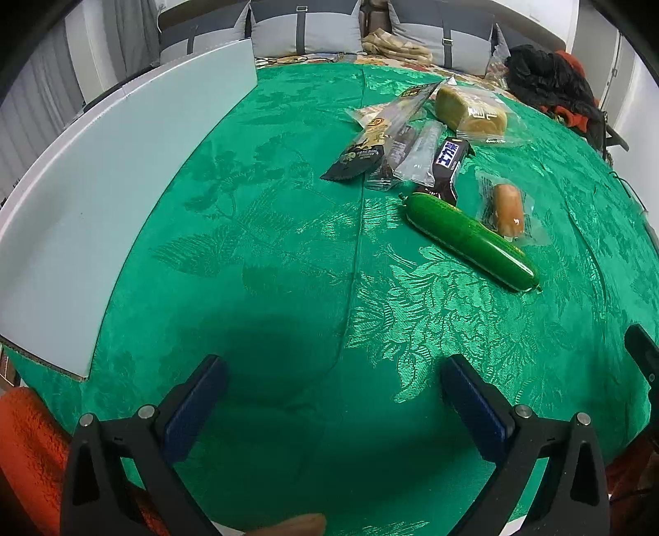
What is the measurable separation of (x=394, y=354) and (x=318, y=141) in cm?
19.3

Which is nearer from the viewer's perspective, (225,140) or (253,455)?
(253,455)

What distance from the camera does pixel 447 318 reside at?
0.12 m

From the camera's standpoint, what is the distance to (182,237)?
0.15 meters

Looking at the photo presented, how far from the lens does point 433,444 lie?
92 millimetres

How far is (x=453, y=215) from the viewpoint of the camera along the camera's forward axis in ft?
0.43

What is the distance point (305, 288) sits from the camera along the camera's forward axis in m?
0.13

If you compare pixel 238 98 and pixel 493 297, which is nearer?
pixel 493 297

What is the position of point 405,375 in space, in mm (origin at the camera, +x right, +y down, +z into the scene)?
(33, 43, 109)

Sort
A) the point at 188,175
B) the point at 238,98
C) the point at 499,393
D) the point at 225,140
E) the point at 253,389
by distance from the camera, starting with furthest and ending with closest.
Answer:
the point at 238,98 → the point at 225,140 → the point at 188,175 → the point at 253,389 → the point at 499,393

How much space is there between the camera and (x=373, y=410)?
0.10 meters

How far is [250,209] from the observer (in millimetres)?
162

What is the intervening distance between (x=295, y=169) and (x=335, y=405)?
0.17m

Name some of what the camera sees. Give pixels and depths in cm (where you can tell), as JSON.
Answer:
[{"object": "dark chocolate bar", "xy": [448, 165], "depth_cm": 16.3}, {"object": "long white box", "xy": [103, 184]}, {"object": "green sausage stick", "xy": [469, 238], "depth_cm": 12.9}, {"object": "wrapped sausage", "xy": [508, 208], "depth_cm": 14.6}, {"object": "bagged bread", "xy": [471, 113], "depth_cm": 18.4}]

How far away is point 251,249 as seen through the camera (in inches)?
5.71

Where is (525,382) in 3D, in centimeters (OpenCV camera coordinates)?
(10.4, 5.4, 10.1)

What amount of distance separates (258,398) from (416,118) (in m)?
0.30
